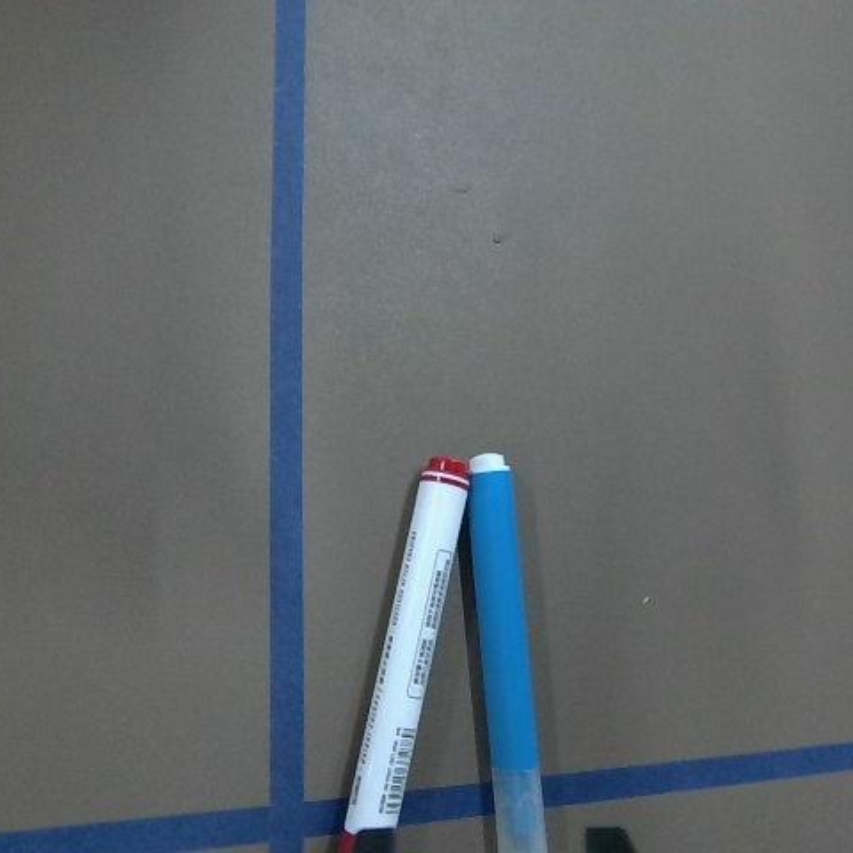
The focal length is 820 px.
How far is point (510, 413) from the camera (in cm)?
28.3
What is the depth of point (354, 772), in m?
0.248
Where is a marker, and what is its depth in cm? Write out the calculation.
Position in the image: (441, 493)
Opposite edges: (383, 652), (431, 663)
Size in the image = √((431 - 383)² + (663 - 652)²) = 49 px
Physical size ≈ 1.5 cm
Depth = focal length · physical size / size in the image = 820 · 1.5 / 49 = 25.1 cm
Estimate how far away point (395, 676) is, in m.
0.244
